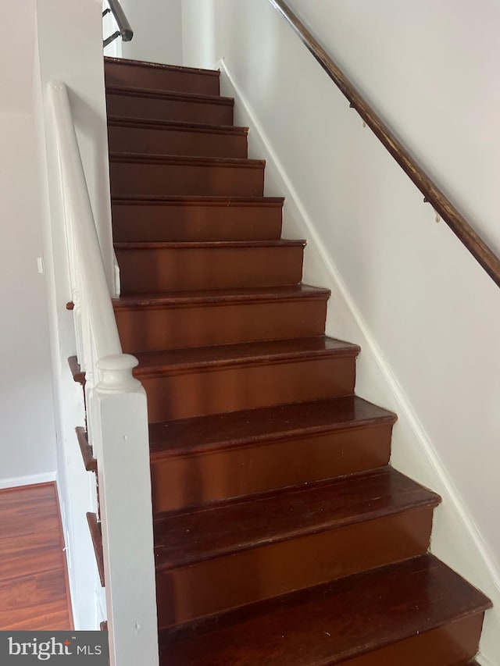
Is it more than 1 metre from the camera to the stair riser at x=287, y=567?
Yes

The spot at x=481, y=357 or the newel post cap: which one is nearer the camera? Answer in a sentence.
Of the two, the spot at x=481, y=357 and the newel post cap, the one nearest the camera is the newel post cap.

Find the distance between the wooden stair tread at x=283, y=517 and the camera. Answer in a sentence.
The camera's distance to the wooden stair tread at x=283, y=517 comes out to 1.99 metres.

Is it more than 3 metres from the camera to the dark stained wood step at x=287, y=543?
No

